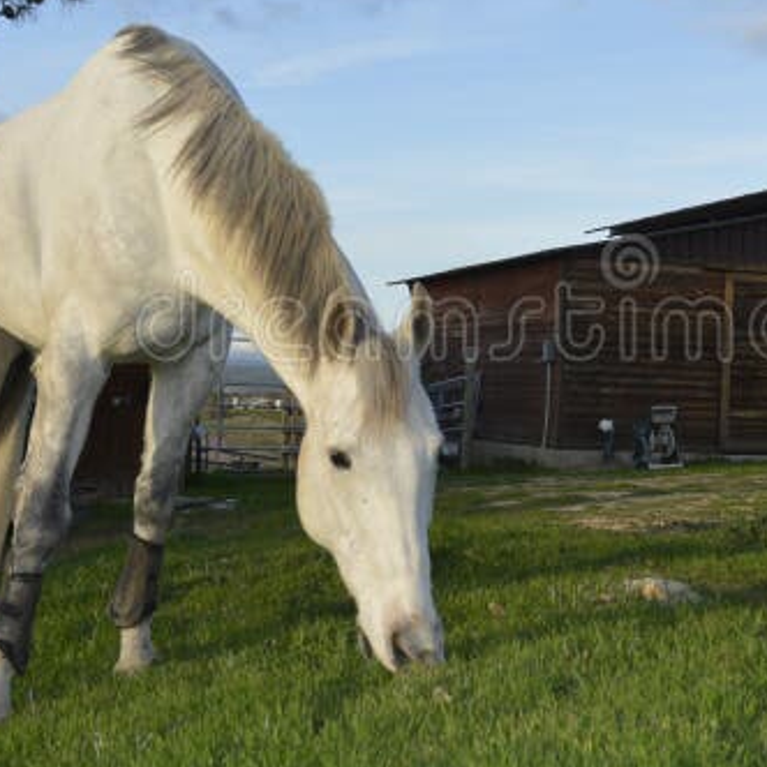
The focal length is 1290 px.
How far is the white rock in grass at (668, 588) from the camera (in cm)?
593.8
